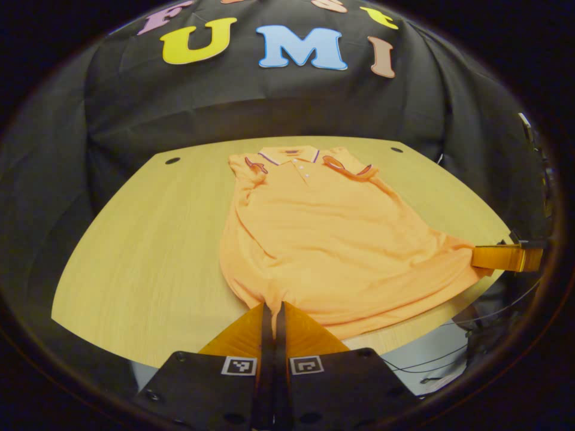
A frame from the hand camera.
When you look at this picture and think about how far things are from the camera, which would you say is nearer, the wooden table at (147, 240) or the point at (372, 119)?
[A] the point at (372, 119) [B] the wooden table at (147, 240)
[B]
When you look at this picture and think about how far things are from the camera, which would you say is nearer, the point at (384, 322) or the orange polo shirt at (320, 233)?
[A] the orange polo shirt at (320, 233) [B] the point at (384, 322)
[B]
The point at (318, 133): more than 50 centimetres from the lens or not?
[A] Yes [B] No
[A]
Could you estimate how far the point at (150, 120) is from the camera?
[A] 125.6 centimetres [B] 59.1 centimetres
[B]
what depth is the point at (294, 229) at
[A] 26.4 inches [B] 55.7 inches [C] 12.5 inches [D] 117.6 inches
[C]
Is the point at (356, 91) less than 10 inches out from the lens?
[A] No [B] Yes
[A]
